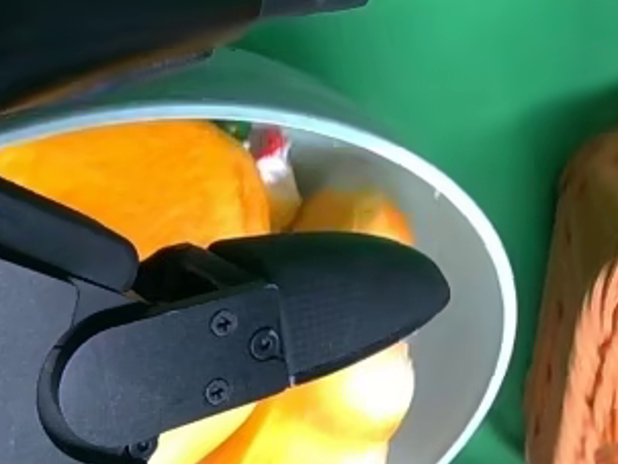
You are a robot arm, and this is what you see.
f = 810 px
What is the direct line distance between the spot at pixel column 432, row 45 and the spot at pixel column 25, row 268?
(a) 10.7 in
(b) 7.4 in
b
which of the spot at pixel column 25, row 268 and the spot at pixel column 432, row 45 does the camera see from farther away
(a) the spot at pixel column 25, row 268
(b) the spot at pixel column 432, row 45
b
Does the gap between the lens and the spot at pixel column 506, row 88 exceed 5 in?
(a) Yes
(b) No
a
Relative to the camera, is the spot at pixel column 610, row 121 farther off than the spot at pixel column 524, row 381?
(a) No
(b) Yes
a
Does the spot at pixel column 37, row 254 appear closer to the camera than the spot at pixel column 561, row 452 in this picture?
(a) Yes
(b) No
a
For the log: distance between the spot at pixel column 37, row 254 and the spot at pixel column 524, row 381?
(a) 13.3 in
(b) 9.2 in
a
